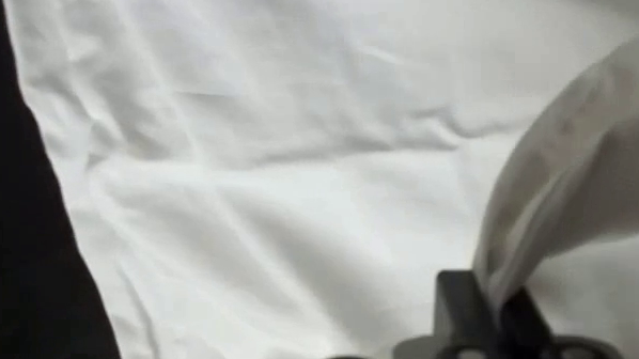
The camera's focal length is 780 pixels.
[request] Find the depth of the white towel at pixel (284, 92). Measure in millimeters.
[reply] 269 mm or so.
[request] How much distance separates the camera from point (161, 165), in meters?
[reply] Somewhere near 0.28 m.
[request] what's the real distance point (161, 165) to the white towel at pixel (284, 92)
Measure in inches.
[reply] Straight line: 2 in.
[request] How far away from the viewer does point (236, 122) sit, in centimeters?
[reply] The depth is 27 cm.
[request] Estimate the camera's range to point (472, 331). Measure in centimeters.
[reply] I'd say 14 cm.
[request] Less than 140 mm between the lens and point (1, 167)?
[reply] no
